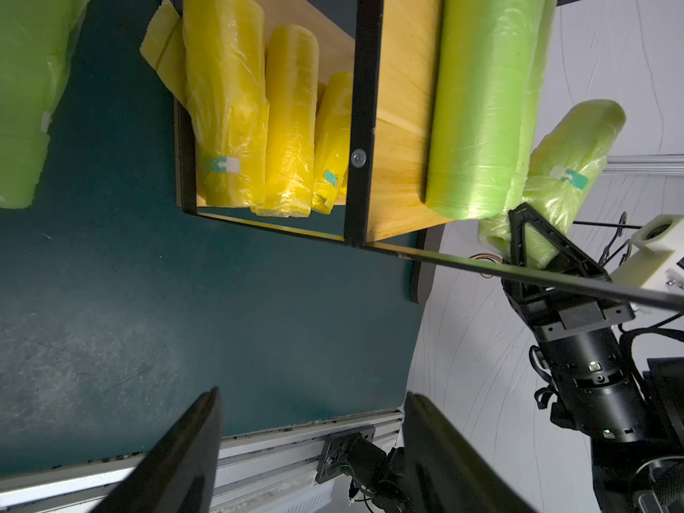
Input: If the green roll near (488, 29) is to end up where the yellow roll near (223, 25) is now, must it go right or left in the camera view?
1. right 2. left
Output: 2
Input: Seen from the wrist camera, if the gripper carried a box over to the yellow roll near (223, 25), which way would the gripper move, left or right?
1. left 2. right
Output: 1
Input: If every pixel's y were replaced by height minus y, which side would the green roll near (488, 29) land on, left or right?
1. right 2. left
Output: 1
